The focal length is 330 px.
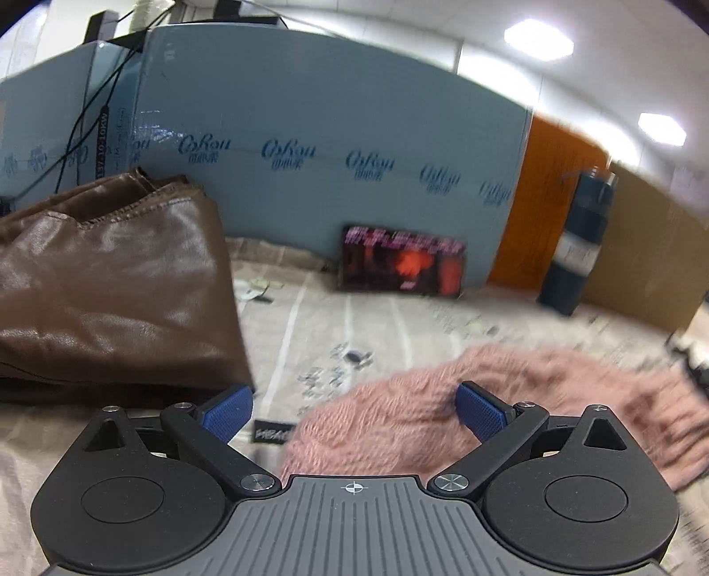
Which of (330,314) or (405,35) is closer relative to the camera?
(330,314)

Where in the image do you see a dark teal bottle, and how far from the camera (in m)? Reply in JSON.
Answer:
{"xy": [575, 248], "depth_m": 0.384}

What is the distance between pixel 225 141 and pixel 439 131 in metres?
0.223

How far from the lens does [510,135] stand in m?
0.342

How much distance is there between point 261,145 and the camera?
0.282 metres

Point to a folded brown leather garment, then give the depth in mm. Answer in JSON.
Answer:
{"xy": [111, 283], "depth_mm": 159}

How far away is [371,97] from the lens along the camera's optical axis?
0.287 m

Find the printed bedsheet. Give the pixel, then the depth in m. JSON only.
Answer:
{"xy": [355, 318], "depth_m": 0.286}

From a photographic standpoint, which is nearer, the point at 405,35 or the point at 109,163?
the point at 109,163

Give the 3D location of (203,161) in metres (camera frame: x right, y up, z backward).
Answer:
(-0.148, 0.140, -0.273)

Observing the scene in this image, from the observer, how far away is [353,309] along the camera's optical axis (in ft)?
0.989

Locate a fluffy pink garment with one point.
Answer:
[509, 399]

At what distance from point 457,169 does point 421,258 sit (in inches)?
4.42

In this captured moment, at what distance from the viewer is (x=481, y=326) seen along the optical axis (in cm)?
33.0

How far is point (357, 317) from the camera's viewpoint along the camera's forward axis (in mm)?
289

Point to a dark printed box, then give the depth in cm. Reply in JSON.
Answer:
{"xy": [403, 262], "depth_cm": 36.3}

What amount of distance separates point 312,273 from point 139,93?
0.879ft

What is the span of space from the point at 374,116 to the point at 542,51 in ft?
12.981

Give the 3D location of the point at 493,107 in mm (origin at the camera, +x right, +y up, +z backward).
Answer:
(161, 238, -320)

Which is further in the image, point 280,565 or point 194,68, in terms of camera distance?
point 194,68

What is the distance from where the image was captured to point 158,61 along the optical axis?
0.210 m

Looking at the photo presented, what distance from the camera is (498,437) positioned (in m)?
0.078
